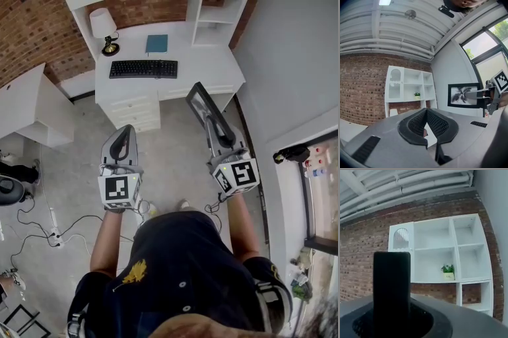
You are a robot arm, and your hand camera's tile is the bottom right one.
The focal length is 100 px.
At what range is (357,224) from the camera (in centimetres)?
163.8

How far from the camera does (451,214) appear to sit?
1.35m

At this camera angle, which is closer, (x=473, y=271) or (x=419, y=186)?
(x=473, y=271)

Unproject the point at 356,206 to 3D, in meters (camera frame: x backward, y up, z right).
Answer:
(-1.404, 0.921, -1.260)

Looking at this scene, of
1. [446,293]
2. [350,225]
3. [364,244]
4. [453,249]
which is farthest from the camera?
[350,225]

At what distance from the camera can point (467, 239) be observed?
117.6 cm

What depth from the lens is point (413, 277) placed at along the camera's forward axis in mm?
913

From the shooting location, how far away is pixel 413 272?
3.038 feet

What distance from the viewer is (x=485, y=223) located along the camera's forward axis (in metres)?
1.24

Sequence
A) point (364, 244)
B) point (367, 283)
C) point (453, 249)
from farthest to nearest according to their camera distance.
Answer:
point (364, 244)
point (367, 283)
point (453, 249)

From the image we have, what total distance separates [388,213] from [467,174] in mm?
1387

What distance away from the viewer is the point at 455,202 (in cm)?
138.6

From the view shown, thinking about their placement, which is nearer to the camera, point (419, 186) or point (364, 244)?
point (419, 186)

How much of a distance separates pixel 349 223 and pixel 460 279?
2.34m

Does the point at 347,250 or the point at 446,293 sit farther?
the point at 347,250

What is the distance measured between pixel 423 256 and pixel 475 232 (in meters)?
0.67

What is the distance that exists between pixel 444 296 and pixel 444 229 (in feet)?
2.66

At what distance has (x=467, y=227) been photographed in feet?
3.91

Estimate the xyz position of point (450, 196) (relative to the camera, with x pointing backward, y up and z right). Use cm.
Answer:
(-142.6, 90.0, 46.2)

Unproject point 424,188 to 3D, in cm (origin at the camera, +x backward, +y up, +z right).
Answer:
(-132.5, 99.9, 5.1)

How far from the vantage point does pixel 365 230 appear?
5.094ft

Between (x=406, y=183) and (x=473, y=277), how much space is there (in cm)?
152.5

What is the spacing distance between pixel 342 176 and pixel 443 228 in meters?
1.75
